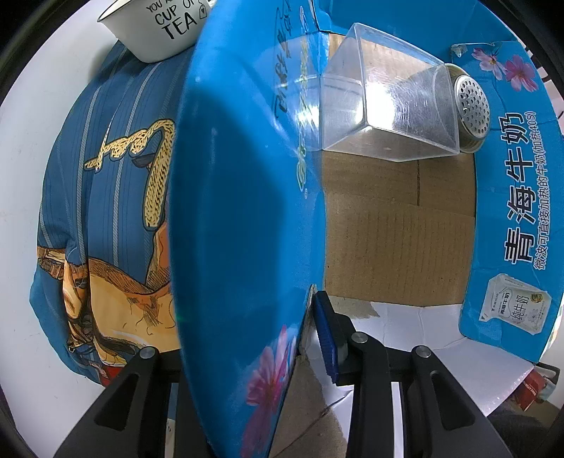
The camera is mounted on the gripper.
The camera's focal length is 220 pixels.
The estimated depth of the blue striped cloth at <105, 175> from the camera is 18.5 cm.
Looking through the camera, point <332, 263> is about 26.6 cm away.
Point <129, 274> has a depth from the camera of 19.2 cm.
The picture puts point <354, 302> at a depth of 26.6 cm.
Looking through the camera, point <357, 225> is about 26.4 cm away.
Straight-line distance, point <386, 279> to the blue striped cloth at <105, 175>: 38.3 cm.
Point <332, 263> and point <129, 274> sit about 24.1 cm from each other.
